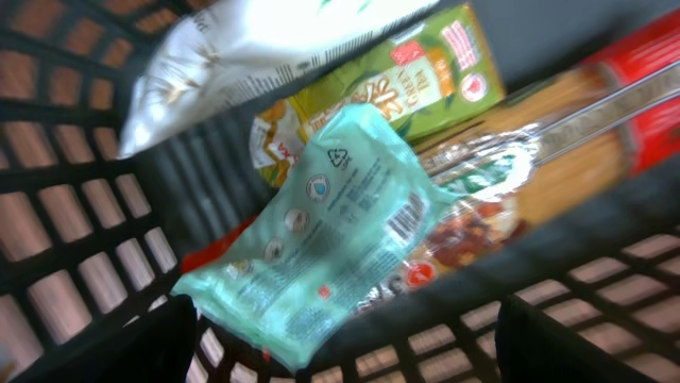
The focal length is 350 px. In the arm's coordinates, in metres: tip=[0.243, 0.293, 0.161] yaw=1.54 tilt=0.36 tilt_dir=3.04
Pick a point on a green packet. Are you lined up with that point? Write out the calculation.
Green packet: pixel (357, 206)
Spot straight below the gripper: (335, 248)
Offset right in the picture: about 0.009 m
Offset up in the picture: about 0.020 m
Picture right, in the arm's axes = (cos(yaw), sin(yaw)) = (cos(1.54), sin(1.54)) = (0.031, 1.000)
Picture up, in the arm's axes = (-sin(yaw), cos(yaw)) = (-1.000, 0.031)
Move = offset right * picture right + offset up * picture up = 0.009 * (0.031, 1.000) + 0.020 * (-1.000, 0.031) = (-0.020, 0.010) m
New position = tip + move = (0.243, 0.293) + (-0.020, 0.010) = (0.223, 0.303) m
Distance to move = sqrt((-0.020)^2 + 0.010^2) = 0.022 m
Lined up (within 0.02 m)? 0.022 >= 0.02, so no
